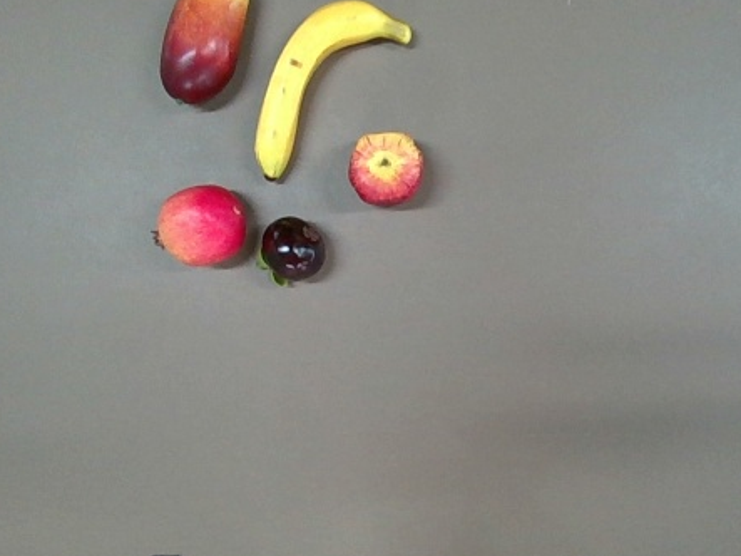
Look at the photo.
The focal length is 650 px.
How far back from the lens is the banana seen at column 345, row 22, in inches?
It's 23.1 inches away.
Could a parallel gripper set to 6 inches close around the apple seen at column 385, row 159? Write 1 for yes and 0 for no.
1
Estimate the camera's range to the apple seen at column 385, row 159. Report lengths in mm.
The camera is 575 millimetres from the apple seen at column 385, row 159.
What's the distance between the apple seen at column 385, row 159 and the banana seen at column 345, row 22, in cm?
Just about 13.5 centimetres.
